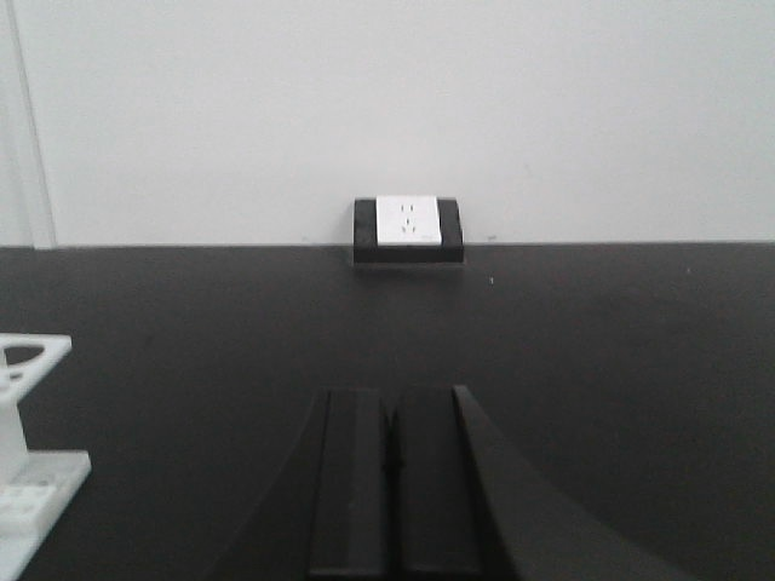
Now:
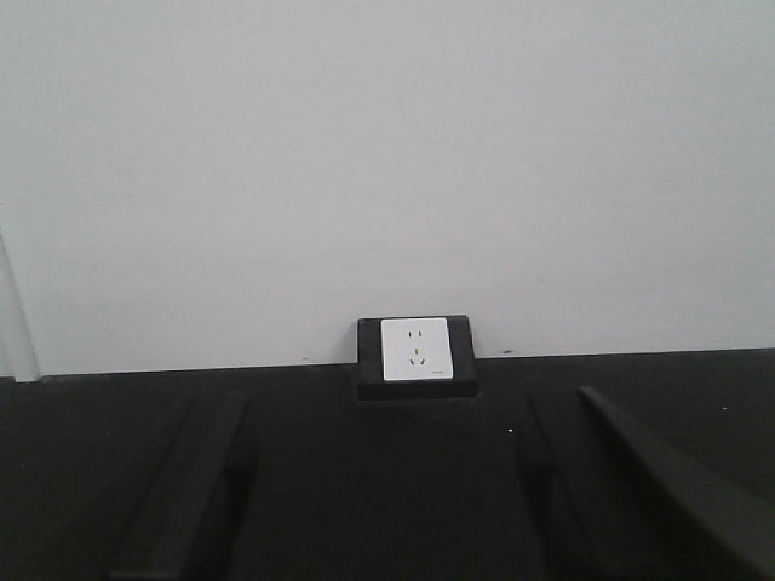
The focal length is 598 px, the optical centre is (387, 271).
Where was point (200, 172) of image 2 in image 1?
[215, 46]
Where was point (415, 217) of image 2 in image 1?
[410, 98]
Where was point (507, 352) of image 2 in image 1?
[492, 238]
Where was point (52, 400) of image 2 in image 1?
[69, 258]
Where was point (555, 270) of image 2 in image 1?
[536, 156]
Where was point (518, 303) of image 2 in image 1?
[503, 188]
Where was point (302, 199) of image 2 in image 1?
[306, 76]
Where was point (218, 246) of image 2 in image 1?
[228, 120]
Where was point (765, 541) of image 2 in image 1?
on the gripper
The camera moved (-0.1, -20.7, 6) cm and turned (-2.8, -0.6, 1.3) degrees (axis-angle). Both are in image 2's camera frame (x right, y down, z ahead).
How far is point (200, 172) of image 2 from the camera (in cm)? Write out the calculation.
Match in image 1: (215, 46)
Lens distortion: small
Corrected for the turn = (215, 46) rotated by (2.8, 0.6, -1.3) degrees = (213, 17)
Parallax in y = 17 - 172 = -155 px
Pixels from centre = 17 - 271 = -254 px
Depth = (focal length · move down - pixels from centre · move ahead) / parallax = (598 · (-20.7) - (-254) · 6) / (-155) = (-12378.6 - (-1524)) / (-155) = -10854.6 / (-155) = 70.0 cm
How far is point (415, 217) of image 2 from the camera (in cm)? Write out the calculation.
Match in image 1: (410, 98)
Lens distortion: small
Corrected for the turn = (410, 98) rotated by (2.8, 0.6, -1.3) degrees = (412, 65)
Parallax in y = 65 - 217 = -152 px
Pixels from centre = 65 - 271 = -206 px
Depth = (focal length · move down - pixels from centre · move ahead) / parallax = (598 · (-20.7) - (-206) · 6) / (-152) = (-12378.6 - (-1236)) / (-152) = -11142.6 / (-152) = 73.3 cm
